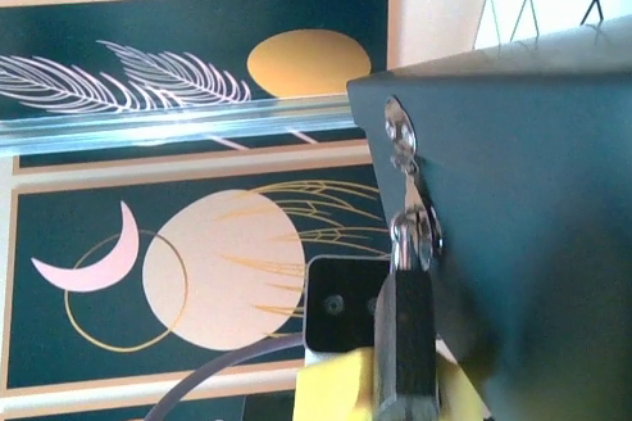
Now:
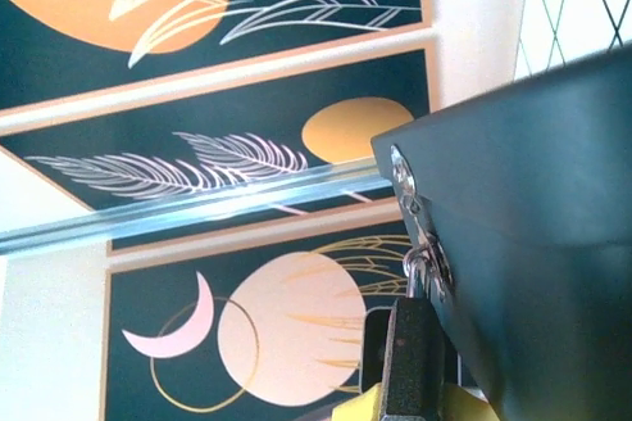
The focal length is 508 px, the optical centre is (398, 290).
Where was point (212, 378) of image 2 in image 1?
[134, 316]
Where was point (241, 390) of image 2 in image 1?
[167, 331]
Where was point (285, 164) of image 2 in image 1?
[226, 93]
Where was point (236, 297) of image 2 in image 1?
[165, 232]
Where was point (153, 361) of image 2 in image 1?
[67, 294]
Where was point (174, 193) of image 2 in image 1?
[97, 110]
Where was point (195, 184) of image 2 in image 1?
[122, 102]
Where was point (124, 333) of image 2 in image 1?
[34, 261]
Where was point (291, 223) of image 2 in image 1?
[228, 158]
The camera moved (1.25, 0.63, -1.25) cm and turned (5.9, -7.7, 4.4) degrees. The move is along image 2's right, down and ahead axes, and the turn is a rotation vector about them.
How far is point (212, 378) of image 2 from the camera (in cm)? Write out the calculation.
In image 1: (134, 316)
Lens distortion: small
With the camera's turn undone = (134, 316) rotated by (-5.9, 7.7, -4.4) degrees = (217, 383)
Parallax in x = 217 - 212 = 5 px, too small to triangulate
Depth by eye: about 81.2 cm
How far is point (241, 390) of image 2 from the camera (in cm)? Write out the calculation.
In image 1: (167, 331)
Lens distortion: small
With the camera's turn undone = (167, 331) rotated by (-5.9, 7.7, -4.4) degrees = (248, 395)
Parallax in x = 248 - 241 = 7 px, too small to triangulate
Depth by eye: about 80.1 cm
